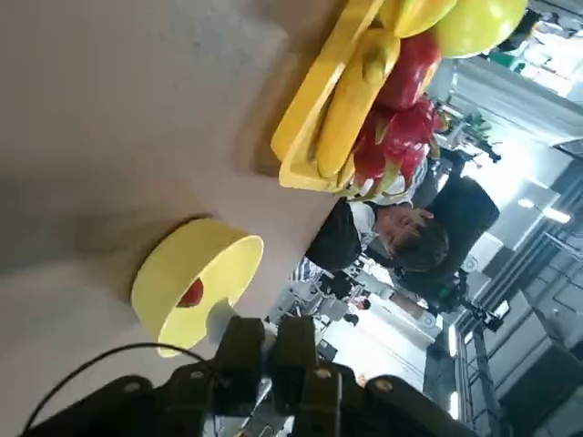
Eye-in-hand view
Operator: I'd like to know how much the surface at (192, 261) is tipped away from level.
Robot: 78°
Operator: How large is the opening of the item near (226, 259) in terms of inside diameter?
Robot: 11 cm
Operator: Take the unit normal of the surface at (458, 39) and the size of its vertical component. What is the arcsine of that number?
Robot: 36°
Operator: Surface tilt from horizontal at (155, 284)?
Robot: 78°
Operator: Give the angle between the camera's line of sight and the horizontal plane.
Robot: 17°
